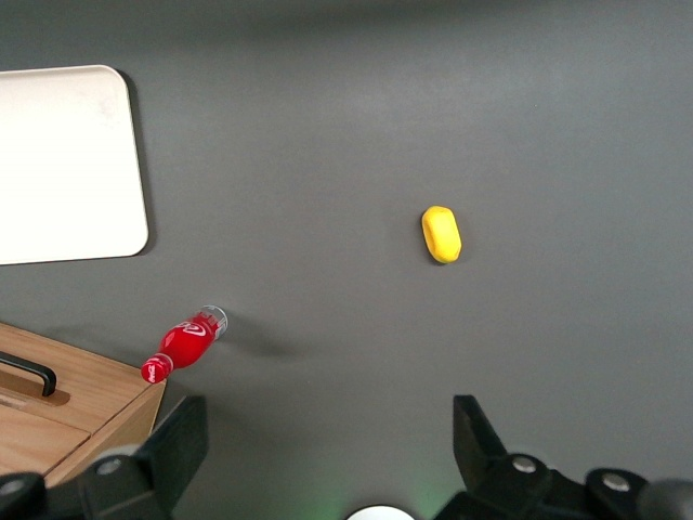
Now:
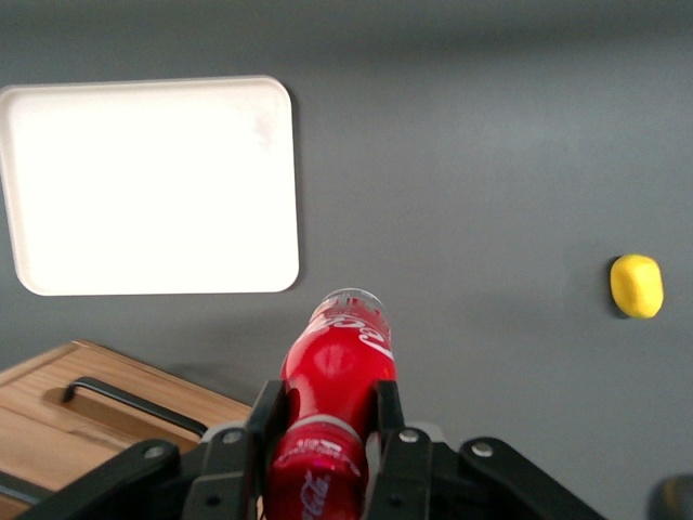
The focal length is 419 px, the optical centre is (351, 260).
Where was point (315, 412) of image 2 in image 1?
moved
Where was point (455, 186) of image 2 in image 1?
[280, 154]
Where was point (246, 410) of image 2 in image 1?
[114, 365]
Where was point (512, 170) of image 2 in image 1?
[329, 137]
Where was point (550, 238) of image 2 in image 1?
[369, 197]
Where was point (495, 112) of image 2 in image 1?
[308, 86]
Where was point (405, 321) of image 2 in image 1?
[248, 277]
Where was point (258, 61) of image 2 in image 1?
[95, 50]
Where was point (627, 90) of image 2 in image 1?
[422, 62]
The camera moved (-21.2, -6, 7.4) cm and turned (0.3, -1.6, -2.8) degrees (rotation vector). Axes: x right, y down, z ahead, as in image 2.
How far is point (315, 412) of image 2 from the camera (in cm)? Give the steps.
In image 1: it moved, so can't triangulate
Depth ≈ 13.5 cm
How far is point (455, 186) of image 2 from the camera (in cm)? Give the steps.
In image 1: (280, 154)
Lens distortion: small
With the camera's turn undone = (280, 154) rotated by (-0.3, 1.6, 2.8) degrees = (297, 154)
Shift in x = 297 − 455 = -158 px
Pixels from centre = 297 − 351 = -54 px
Depth = (focal length × move right − pixels from centre × move ahead) / shift = (419 × (-21.2) − (-54) × 7.4) / (-158) = (-8882.8 − (-399.6)) / (-158) = -8483.2 / (-158) = 53.7 cm
